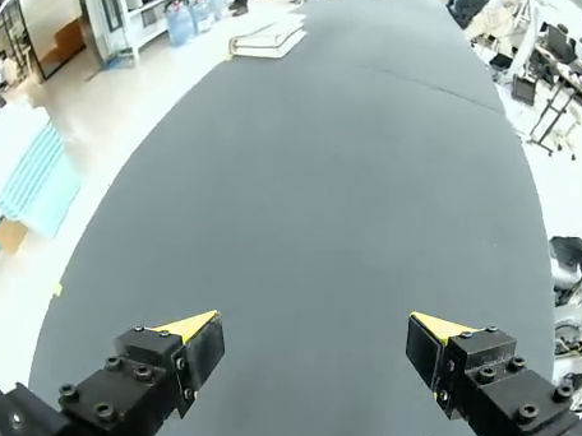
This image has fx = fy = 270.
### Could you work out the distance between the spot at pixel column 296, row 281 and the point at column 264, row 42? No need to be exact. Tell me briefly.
I'd say 531 mm.

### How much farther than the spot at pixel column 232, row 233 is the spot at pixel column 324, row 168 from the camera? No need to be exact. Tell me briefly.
48 mm, approximately.

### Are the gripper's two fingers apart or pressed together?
The two fingers are apart, with a wide gap between them.

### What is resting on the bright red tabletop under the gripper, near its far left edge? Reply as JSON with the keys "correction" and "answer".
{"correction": "The tabletop is dark grey, not bright red.", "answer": "A flat, pale cream-coloured stack or folded item"}

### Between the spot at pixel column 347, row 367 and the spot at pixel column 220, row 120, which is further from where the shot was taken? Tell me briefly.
The spot at pixel column 220, row 120 is further away.

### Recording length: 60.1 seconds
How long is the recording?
60.1 seconds

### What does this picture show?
A robot gripper's two black fingers with yellow parts are held over a mostly bare dark grey surface, with a cluttered room around it.

